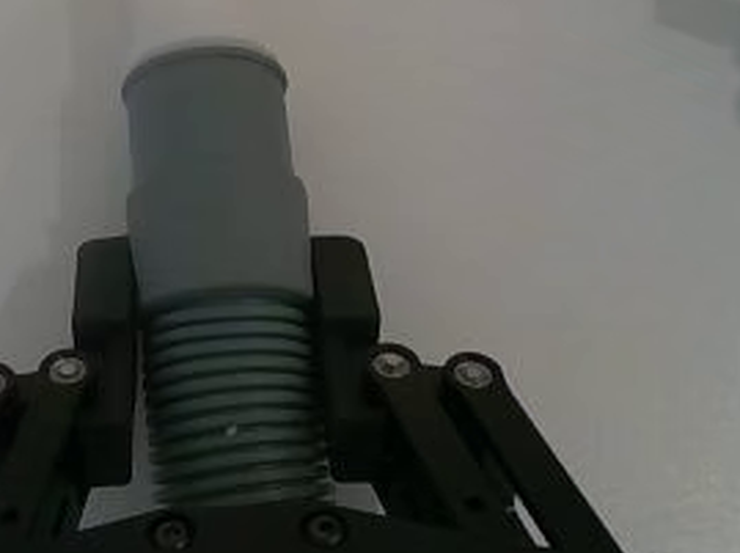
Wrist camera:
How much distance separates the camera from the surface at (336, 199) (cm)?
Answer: That's 17.9 centimeters.
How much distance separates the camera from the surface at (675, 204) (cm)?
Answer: That's 18.7 centimeters.
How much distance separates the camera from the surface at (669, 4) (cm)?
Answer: That's 19.9 centimeters.
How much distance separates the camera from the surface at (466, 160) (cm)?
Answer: That's 18.4 centimeters.
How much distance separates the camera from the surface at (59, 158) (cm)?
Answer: That's 17.5 centimeters.
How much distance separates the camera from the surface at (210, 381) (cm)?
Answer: That's 14.7 centimeters.
